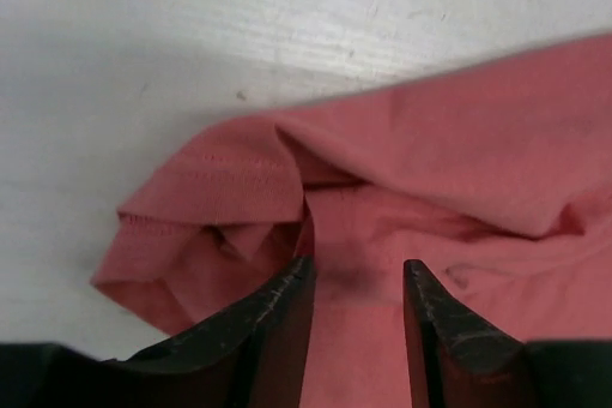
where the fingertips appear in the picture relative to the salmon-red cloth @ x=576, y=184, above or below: Below.
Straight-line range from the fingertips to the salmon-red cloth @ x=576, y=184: 111 millimeters.
